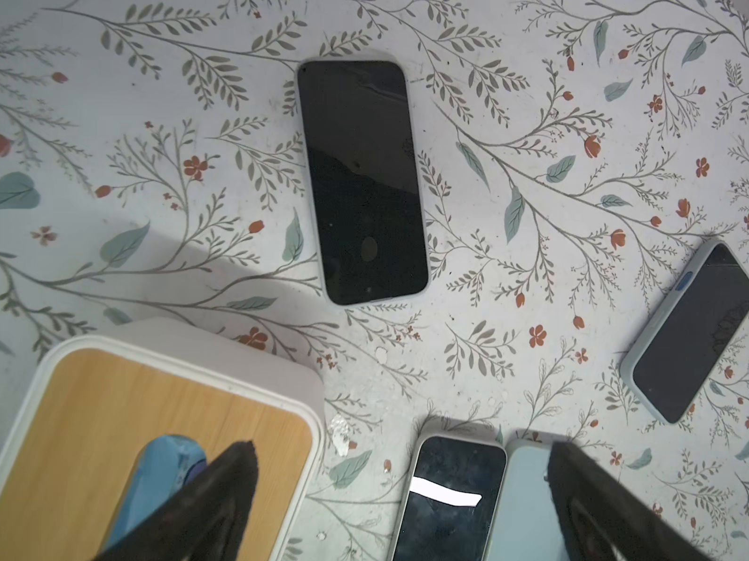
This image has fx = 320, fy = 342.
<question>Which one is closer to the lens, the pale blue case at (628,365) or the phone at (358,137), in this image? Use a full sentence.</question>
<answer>Of the pale blue case at (628,365) and the phone at (358,137), the camera is closer to the phone.</answer>
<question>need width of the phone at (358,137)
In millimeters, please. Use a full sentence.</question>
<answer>The width across the phone at (358,137) works out to 67 mm.</answer>
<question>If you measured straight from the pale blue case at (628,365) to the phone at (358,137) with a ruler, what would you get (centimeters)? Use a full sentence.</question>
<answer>The distance from the pale blue case at (628,365) to the phone at (358,137) is 26 cm.</answer>
